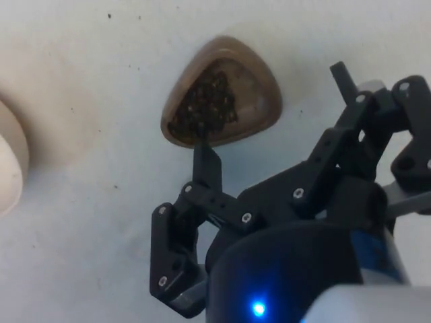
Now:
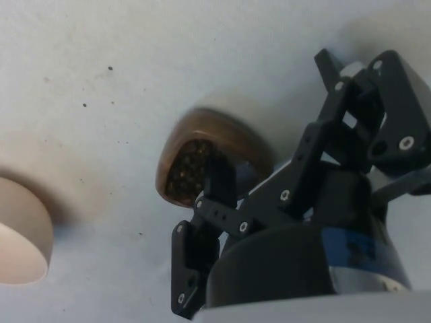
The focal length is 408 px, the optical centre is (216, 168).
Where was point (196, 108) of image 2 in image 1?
[224, 34]
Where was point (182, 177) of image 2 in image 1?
[189, 111]
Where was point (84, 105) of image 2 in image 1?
[109, 16]
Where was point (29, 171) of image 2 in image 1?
[17, 91]
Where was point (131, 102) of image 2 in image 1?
[159, 20]
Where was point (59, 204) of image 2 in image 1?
[36, 138]
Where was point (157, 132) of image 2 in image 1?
[174, 59]
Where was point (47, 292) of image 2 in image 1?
out of view
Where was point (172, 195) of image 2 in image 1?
[175, 131]
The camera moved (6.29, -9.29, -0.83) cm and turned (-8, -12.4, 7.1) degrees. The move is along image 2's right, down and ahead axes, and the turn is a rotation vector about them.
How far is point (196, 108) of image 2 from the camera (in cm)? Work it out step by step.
Match in image 1: (224, 34)
Lens distortion: small
With the camera's turn undone = (224, 34) rotated by (8, 12.4, -7.1) degrees = (295, -43)
Disparity in y = -43 - 108 = -151 px
Pixels from centre = -43 - 168 = -211 px
Depth = (focal length * move down - pixels from centre * move ahead) / disparity = (408 * (-9.29) - (-211) * (-0.83)) / (-151) = (-3790.32 - 175.13) / (-151) = -3965.45 / (-151) = 26.3 cm
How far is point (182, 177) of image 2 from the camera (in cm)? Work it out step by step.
Match in image 1: (189, 111)
Lens distortion: small
With the camera's turn undone = (189, 111) rotated by (8, 12.4, -7.1) degrees = (267, 49)
Disparity in y = 49 - 177 = -128 px
Pixels from centre = 49 - 168 = -119 px
Depth = (focal length * move down - pixels from centre * move ahead) / disparity = (408 * (-9.29) - (-119) * (-0.83)) / (-128) = (-3790.32 - 98.77) / (-128) = -3889.09 / (-128) = 30.4 cm
